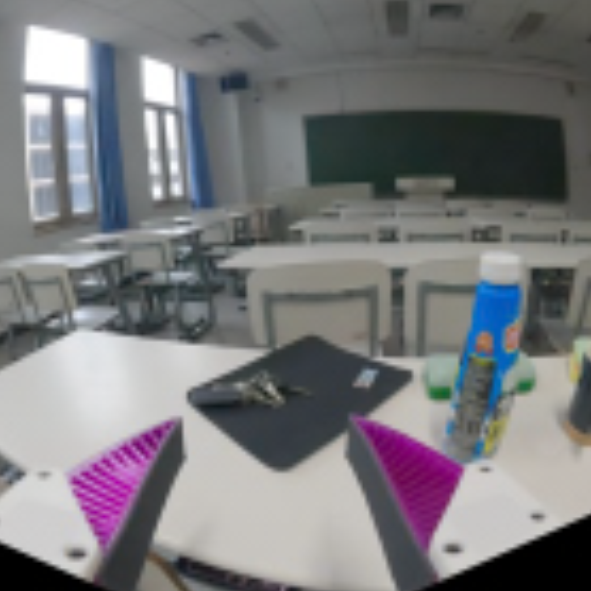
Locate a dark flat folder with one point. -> <304, 410>
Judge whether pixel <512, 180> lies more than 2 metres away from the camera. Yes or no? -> Yes
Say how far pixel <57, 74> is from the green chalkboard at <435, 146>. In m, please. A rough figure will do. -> The distance is about 5.5 metres.
